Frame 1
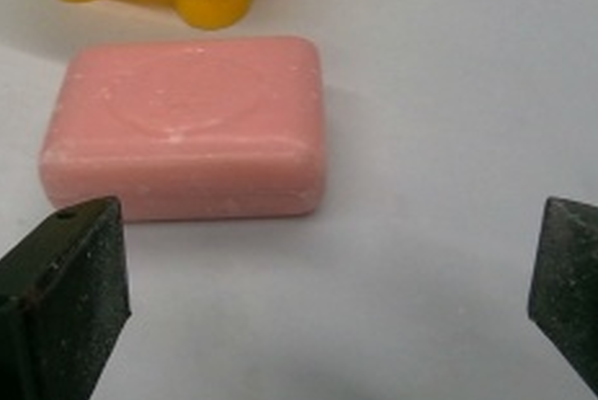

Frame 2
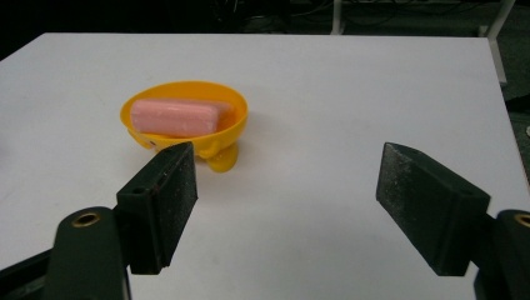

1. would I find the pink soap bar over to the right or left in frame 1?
left
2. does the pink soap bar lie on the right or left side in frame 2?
left
